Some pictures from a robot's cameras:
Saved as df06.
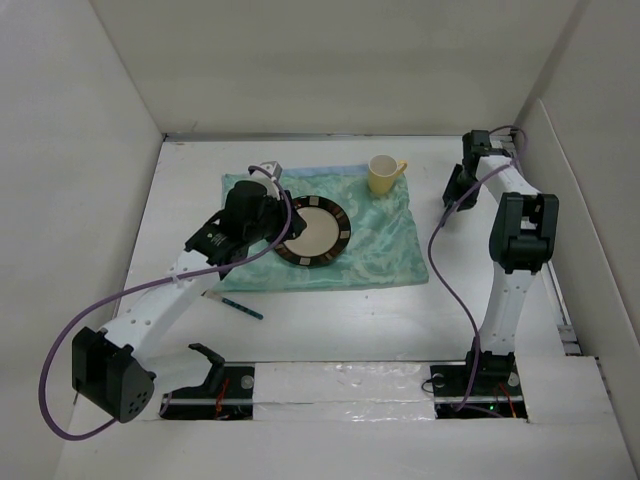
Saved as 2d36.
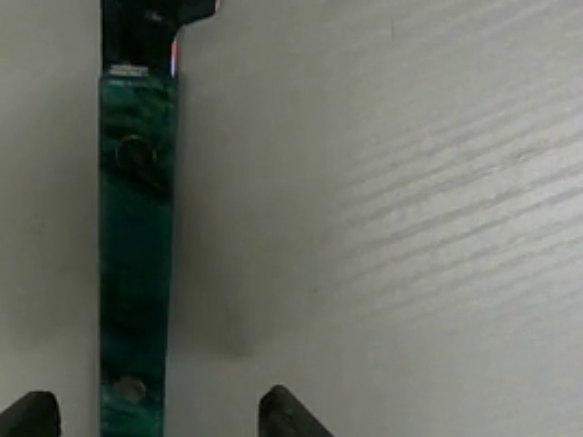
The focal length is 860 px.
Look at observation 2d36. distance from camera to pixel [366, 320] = 16 centimeters.
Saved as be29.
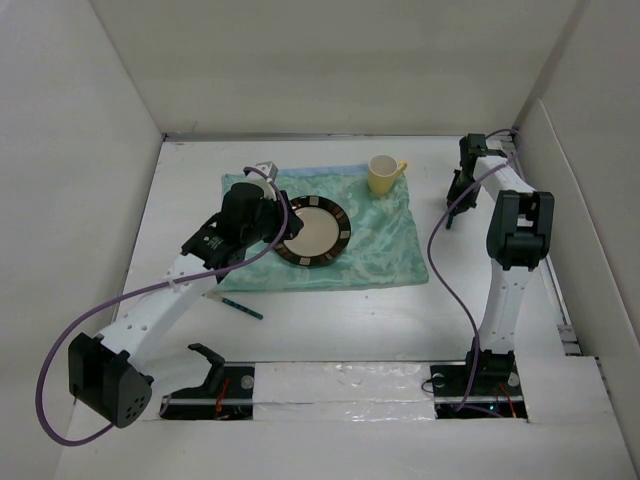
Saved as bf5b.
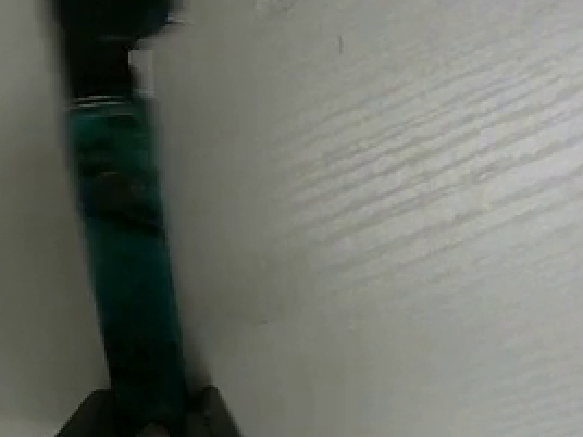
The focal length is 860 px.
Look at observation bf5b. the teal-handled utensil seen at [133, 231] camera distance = 13 centimeters.
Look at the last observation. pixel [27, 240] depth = 13 centimeters.
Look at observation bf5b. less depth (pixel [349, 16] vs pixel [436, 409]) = Pixel [349, 16].
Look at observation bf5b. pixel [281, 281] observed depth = 14 centimeters.
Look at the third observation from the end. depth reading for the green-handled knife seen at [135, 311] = 15 centimeters.
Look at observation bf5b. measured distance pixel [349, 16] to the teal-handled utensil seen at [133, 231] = 4 centimeters.
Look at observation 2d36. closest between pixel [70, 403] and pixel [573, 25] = Pixel [573, 25].
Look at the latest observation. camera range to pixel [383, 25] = 12 centimeters.
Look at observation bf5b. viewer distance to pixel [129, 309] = 13 centimeters.
